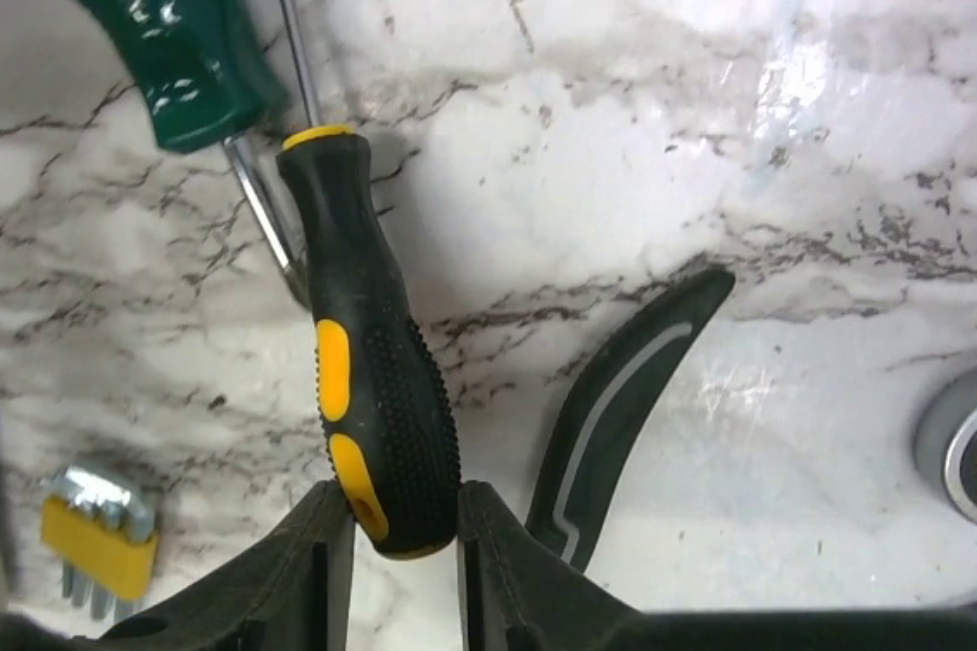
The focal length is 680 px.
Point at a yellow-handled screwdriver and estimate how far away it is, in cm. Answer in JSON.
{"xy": [389, 429], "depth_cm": 12.6}
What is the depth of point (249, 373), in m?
0.170
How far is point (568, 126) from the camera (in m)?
0.136
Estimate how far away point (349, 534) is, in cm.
13.0
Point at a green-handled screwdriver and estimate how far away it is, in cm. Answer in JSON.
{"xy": [185, 42], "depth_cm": 11.9}
